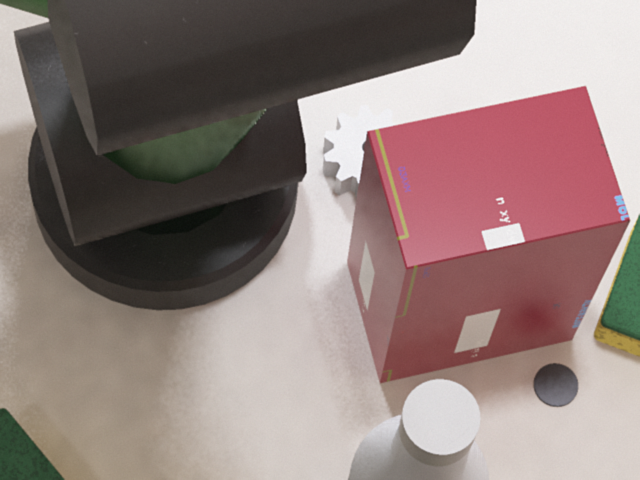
What's the camera depth reading for the coin seen at (x=556, y=385)?
[A] 1.01 meters
[B] 0.64 meters
A
depth from camera for the box seen at (x=482, y=231)
[A] 0.87 meters
[B] 0.43 meters
A
i need the depth for the spot at pixel (x=278, y=133)
[A] 0.92 meters
[B] 0.42 meters
[C] 0.09 meters
[D] 0.20 meters
A
dist the coin seen at (x=556, y=385) to the box seen at (x=482, y=231)?
[A] 0.08 meters
[B] 0.04 meters
[C] 0.17 meters
C
Check if the spot at pixel (x=41, y=472) is closer to camera than the spot at pixel (x=210, y=2).
[A] No
[B] Yes
A
